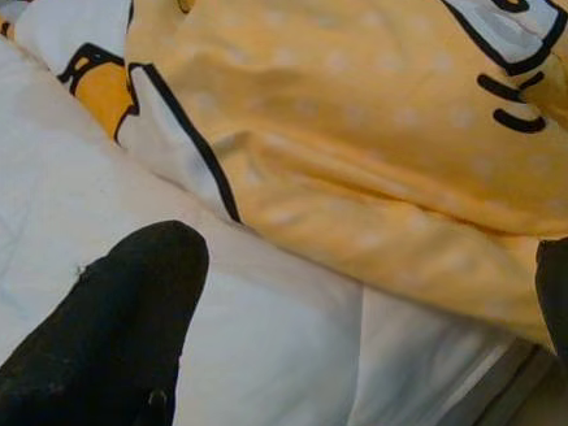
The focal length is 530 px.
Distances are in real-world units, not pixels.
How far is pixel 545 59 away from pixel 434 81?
58 mm

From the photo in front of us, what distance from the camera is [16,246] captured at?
1.101 ft

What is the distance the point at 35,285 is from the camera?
315 mm

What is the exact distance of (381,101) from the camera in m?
0.26

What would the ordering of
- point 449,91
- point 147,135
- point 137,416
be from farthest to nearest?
point 147,135 → point 449,91 → point 137,416

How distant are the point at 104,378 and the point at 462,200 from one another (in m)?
0.23

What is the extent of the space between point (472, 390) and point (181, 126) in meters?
0.24

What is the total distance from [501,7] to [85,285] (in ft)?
0.86

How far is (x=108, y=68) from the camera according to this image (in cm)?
34.3

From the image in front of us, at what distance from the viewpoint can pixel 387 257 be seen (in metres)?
0.27

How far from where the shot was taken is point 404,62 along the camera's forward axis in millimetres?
261

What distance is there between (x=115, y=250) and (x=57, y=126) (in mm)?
333

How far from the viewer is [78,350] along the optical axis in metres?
0.06

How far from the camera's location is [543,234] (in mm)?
269

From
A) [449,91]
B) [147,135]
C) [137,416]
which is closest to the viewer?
[137,416]

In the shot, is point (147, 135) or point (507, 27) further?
point (147, 135)

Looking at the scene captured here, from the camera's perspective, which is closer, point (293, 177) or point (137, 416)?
point (137, 416)

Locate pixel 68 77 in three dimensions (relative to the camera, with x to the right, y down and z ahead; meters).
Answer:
(-0.139, -0.088, 0.356)

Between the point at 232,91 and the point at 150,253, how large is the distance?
209 millimetres

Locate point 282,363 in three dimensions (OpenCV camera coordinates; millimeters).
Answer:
(0, 75, 269)

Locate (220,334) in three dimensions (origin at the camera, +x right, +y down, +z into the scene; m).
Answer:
(-0.032, 0.062, 0.275)

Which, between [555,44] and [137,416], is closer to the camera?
[137,416]

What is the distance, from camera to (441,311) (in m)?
0.29
